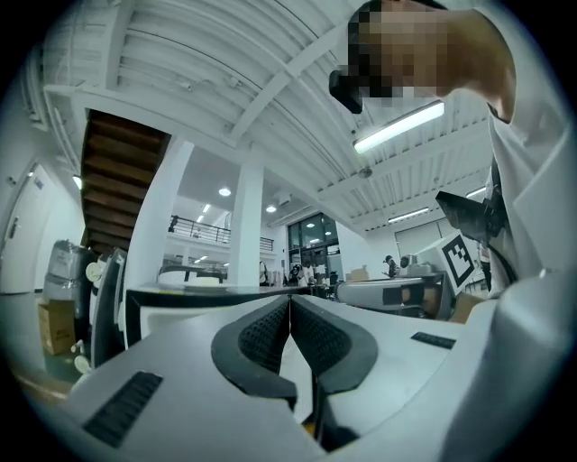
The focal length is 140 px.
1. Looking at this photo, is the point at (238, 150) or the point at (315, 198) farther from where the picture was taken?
The point at (315, 198) is the more distant one.
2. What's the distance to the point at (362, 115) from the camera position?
203 cm or so.
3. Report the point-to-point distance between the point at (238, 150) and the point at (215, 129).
Around 60 cm.
